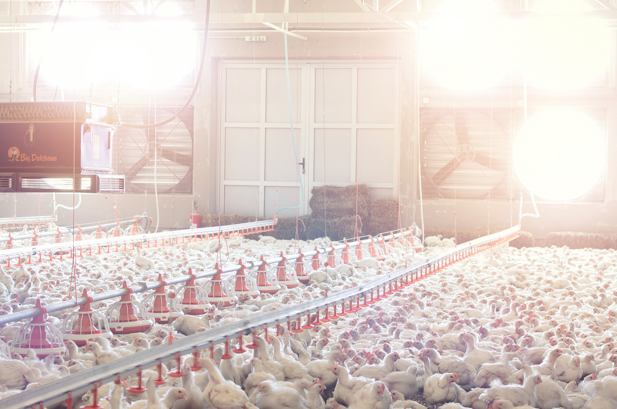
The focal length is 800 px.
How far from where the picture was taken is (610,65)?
1720cm

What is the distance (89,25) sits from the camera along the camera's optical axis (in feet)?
55.9

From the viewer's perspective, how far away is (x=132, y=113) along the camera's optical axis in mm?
18456

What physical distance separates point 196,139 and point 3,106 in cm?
1135

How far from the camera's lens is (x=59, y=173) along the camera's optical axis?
21.7 ft

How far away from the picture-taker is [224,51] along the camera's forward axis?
1816 centimetres

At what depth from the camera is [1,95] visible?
1844 centimetres

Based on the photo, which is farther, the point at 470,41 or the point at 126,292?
the point at 470,41

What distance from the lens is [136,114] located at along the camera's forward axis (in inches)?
724

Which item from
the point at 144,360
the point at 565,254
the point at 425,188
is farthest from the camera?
the point at 425,188

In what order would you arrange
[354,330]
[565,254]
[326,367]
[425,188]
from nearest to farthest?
[326,367] < [354,330] < [565,254] < [425,188]

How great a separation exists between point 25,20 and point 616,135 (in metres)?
12.3

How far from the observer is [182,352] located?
4.82m

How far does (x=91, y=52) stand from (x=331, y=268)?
31.0 feet

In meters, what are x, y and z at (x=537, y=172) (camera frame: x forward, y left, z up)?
(17.49, -4.89, 0.70)

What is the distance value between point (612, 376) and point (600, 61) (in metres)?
12.8

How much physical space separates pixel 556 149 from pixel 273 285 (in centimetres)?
994

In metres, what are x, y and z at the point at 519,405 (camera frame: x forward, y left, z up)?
(5.37, -1.37, -1.31)

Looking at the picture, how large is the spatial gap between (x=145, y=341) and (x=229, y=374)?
3.99ft

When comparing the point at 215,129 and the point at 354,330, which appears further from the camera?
the point at 215,129

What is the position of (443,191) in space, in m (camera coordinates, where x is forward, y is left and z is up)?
(17.77, -2.96, 0.28)

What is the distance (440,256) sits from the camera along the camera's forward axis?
1161 cm

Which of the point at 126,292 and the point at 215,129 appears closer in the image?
the point at 126,292
